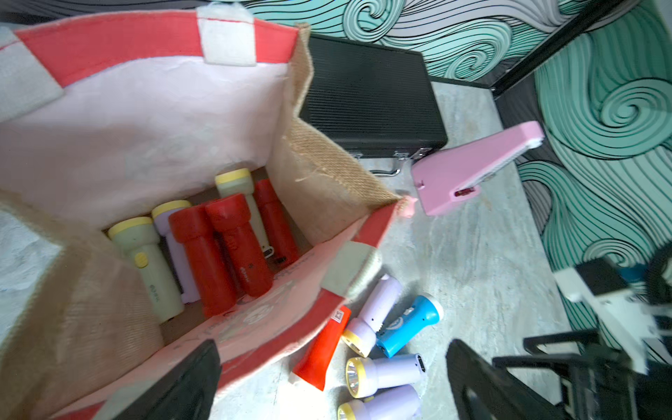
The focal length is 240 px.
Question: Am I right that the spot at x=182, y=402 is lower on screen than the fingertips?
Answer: Yes.

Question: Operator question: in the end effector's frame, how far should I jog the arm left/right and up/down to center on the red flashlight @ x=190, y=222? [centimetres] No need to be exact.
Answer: The gripper should go 16 centimetres to the left and 4 centimetres down.

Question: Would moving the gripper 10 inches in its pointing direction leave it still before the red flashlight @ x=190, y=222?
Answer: No.

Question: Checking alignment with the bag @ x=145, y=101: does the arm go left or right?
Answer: For the bag @ x=145, y=101, it's left.

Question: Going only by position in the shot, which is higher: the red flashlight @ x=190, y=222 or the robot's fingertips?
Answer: In the shot, the red flashlight @ x=190, y=222 appears higher than the robot's fingertips.

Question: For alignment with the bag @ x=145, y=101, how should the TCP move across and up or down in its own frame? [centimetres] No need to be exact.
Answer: Aligning the claw with the bag @ x=145, y=101 in the gripper's own frame takes 15 centimetres to the left and 8 centimetres up.

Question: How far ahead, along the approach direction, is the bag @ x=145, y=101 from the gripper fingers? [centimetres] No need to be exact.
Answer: Approximately 15 centimetres.

